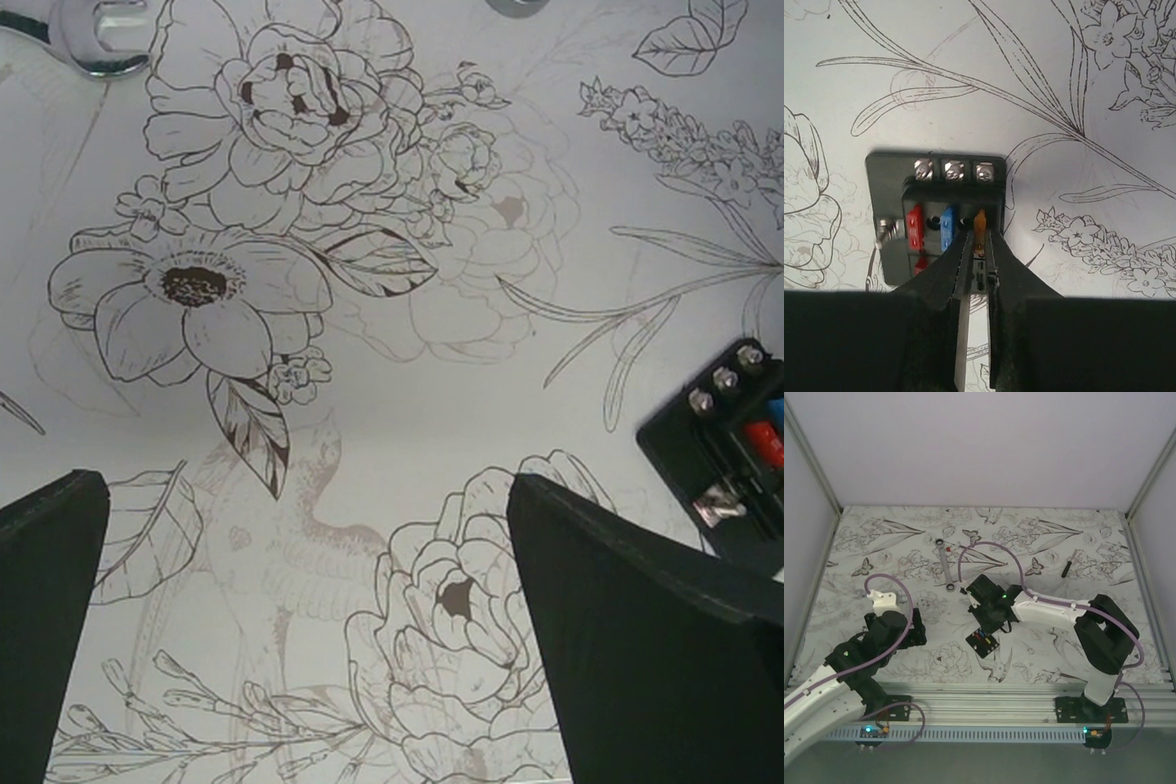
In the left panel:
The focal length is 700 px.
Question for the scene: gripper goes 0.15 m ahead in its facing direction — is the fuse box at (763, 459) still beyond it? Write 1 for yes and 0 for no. 0
